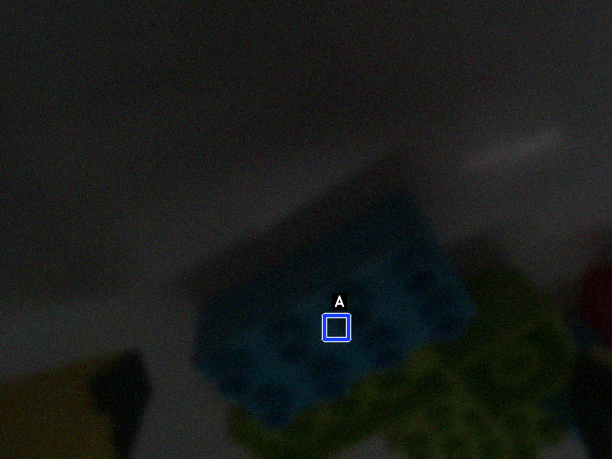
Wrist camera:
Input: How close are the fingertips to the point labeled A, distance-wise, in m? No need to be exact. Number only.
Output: 0.01
